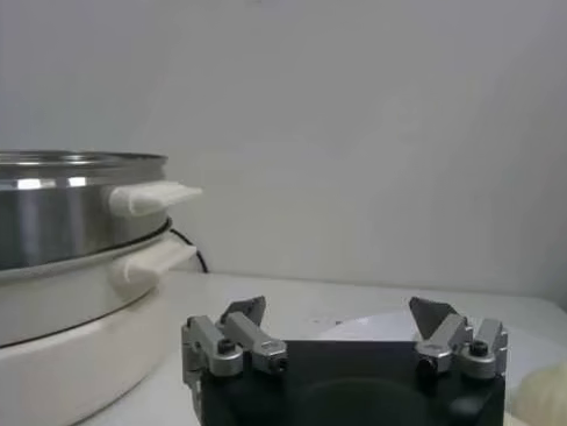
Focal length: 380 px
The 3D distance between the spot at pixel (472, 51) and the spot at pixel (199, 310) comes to 563 millimeters.
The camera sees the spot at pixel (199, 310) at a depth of 575 millimeters.
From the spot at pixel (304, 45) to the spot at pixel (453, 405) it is 595 millimeters.
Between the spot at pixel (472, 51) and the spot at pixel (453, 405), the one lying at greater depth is the spot at pixel (472, 51).
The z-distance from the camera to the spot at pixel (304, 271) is 673 millimeters.
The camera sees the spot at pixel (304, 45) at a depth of 613 millimeters.
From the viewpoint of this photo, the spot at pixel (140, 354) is 379 millimeters away.
